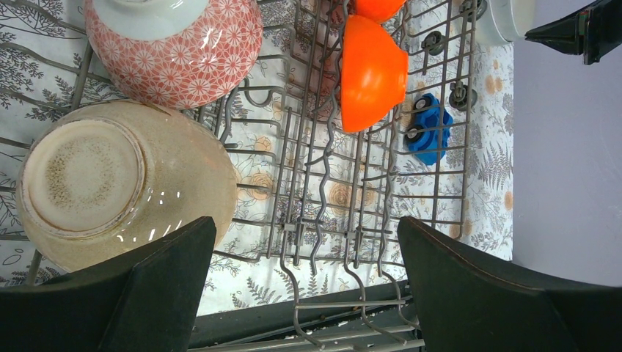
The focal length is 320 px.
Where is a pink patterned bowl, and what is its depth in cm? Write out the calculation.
Pixel: (175, 47)
Edge pixels: (97, 54), (257, 54)
Size in pixels = 257 - 97 = 160 px
Actual size ≈ 9.7 cm
Depth = focal length × actual size / size in pixels = 320 × 9.7 / 160 = 19.4 cm
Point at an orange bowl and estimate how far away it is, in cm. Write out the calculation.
Pixel: (374, 72)
Edge pixels: (371, 125), (377, 24)
Size in pixels = √((377 - 371)² + (125 - 24)²) = 101 px
Actual size ≈ 9.1 cm
Depth = focal length × actual size / size in pixels = 320 × 9.1 / 101 = 28.8 cm
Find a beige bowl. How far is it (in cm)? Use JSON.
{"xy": [128, 172], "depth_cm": 15.1}
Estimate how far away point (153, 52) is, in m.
0.18
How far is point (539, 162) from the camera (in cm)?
68.9
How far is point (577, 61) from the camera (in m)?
0.64
